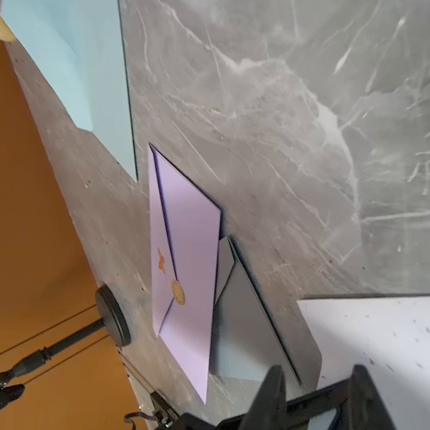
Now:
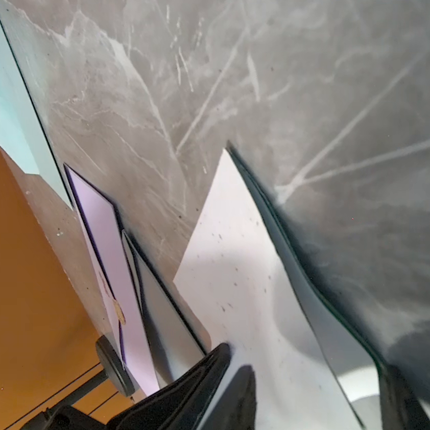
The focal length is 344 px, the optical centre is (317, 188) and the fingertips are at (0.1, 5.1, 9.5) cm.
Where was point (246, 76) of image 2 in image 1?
out of view
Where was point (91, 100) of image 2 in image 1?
[245, 126]
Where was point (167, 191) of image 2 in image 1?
[323, 237]
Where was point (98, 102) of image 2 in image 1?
[257, 132]
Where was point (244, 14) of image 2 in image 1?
out of view
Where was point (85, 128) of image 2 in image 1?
[214, 138]
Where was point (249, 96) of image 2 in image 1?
out of view
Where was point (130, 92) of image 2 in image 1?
[322, 151]
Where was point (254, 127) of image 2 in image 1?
out of view
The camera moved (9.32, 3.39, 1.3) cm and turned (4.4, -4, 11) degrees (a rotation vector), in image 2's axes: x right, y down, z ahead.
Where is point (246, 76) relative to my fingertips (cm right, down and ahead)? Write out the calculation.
Same point in image 1: out of view, so can't triangulate
Estimated depth ≈ 9.4 cm
Right of the camera ≈ -1.9 cm
Down from the camera ≈ -2.9 cm
Offset = (right, down, depth) - fingertips = (-1.9, -2.9, 9.4) - (0.1, 5.1, 9.5) = (-2.0, -8.0, -0.1) cm
Between the fingers? no
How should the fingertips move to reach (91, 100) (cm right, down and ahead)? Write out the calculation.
Same point in image 1: (245, 126)
Lens distortion: small
Corrected for the turn = (245, 126) rotated by (-4.4, 4, -11) degrees = (262, 166)
Shift in x = 262 - 91 = 171 px
Pixels from centre = 262 - 317 = -55 px
Depth = (focal length · move right - pixels from centre · move ahead) / shift = (344 · 9.32 - (-55) · 1.3) / 171 = (3206.08 - (-71.5)) / 171 = 3277.58 / 171 = 19.2 cm
Right of the camera ≈ -12.6 cm
Down from the camera ≈ -4.6 cm
Offset = (right, down, depth) - fingertips = (-12.6, -4.6, 19.2) - (0.1, 5.1, 9.5) = (-12.7, -9.7, 9.7) cm
Between the fingers? no
